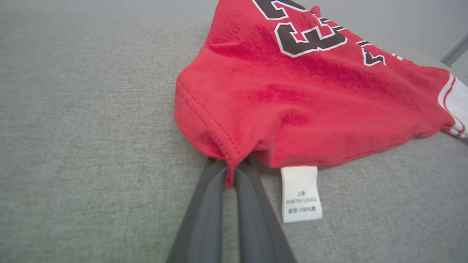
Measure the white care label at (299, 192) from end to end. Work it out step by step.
Physical size ≈ 3.2 cm
Endpoints: (297, 166), (303, 221)
Apparent size = √((303 - 297)² + (221 - 166)²) = 55 px
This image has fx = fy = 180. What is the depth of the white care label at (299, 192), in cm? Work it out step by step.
Distance = focal length × physical size / apparent size = 180 × 3.2 / 55 = 10.5 cm
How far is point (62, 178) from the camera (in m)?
0.10
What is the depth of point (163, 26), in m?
0.24
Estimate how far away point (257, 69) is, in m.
0.17
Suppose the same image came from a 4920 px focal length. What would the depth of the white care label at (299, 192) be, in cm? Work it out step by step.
Distance = focal length × physical size / apparent size = 4920 × 3.2 / 55 = 286.3 cm
